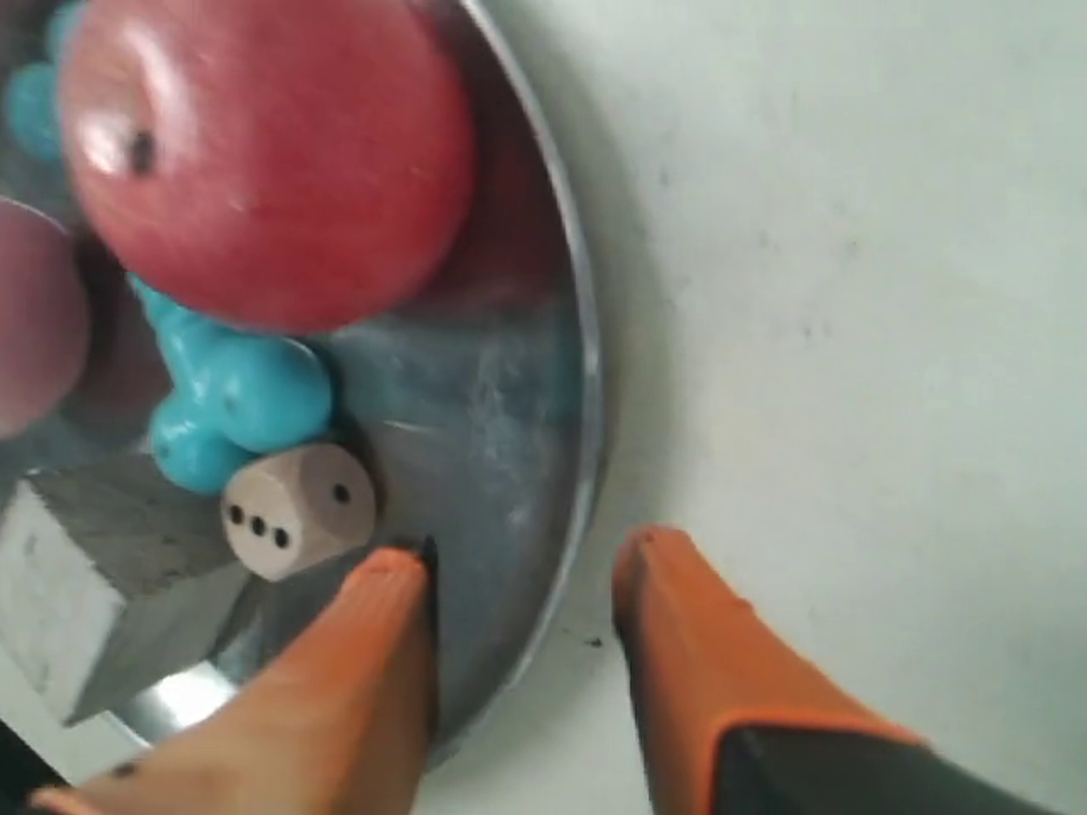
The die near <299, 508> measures 4 centimeters across.
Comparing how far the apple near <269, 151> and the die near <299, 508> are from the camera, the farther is the die.
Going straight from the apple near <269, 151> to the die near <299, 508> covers 9 centimeters.
